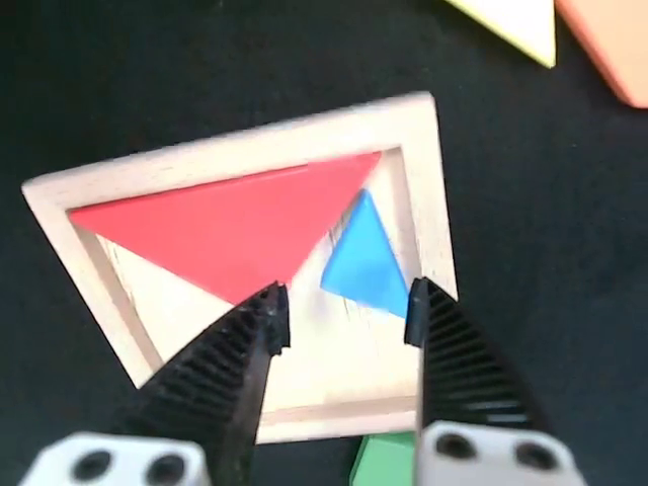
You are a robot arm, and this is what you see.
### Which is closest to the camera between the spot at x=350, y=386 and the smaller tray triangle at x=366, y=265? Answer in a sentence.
Of the spot at x=350, y=386 and the smaller tray triangle at x=366, y=265, the camera is closer to the smaller tray triangle at x=366, y=265.

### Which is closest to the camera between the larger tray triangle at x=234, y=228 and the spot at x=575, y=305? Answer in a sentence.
Of the larger tray triangle at x=234, y=228 and the spot at x=575, y=305, the camera is closer to the larger tray triangle at x=234, y=228.

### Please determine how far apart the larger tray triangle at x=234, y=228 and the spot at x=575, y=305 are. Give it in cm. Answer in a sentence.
The segment joining the larger tray triangle at x=234, y=228 and the spot at x=575, y=305 has a length of 12.0 cm.

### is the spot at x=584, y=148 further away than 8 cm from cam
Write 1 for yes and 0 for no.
1

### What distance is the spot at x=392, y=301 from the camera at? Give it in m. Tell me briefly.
The spot at x=392, y=301 sits 0.146 m from the camera.

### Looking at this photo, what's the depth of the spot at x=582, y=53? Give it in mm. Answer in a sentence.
The distance from the camera to the spot at x=582, y=53 is 120 mm.

